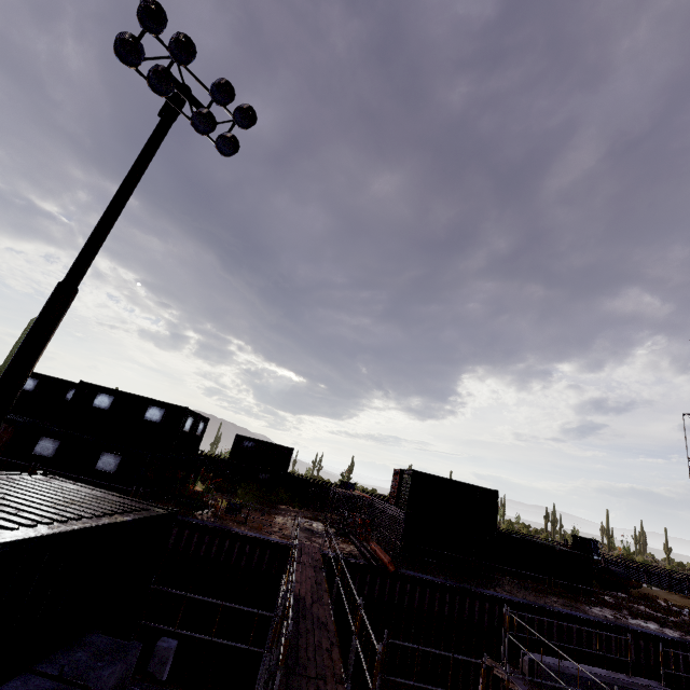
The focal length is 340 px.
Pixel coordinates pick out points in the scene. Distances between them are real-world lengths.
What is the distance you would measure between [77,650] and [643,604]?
33.5 meters

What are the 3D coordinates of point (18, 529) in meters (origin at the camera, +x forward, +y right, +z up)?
(3.13, -2.96, -1.68)

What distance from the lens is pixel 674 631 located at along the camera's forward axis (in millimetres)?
19312

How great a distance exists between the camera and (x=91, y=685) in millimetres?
3033

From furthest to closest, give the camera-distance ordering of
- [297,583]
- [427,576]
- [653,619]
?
1. [653,619]
2. [427,576]
3. [297,583]

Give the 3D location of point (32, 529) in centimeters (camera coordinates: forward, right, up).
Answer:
(322, -291, -173)

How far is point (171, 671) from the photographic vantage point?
1482 centimetres

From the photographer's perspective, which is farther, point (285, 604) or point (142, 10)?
point (285, 604)

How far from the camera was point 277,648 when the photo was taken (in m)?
6.89

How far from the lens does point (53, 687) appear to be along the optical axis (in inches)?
114

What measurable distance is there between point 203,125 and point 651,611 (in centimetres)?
3404

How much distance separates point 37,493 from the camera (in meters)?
4.41

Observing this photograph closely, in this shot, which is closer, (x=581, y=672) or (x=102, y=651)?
(x=102, y=651)

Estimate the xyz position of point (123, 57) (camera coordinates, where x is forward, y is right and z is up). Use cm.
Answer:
(694, -446, 578)

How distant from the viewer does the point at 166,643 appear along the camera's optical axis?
1238cm

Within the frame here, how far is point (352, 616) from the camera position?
1612 centimetres

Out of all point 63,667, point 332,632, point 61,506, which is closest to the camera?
point 63,667

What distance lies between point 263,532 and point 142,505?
14891 millimetres

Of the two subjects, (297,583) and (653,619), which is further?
(653,619)

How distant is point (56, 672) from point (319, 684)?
17.4 feet

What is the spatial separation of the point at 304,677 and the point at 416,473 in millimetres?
18085

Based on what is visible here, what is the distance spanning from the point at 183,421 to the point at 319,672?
15356mm

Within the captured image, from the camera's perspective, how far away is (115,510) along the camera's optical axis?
14.8ft
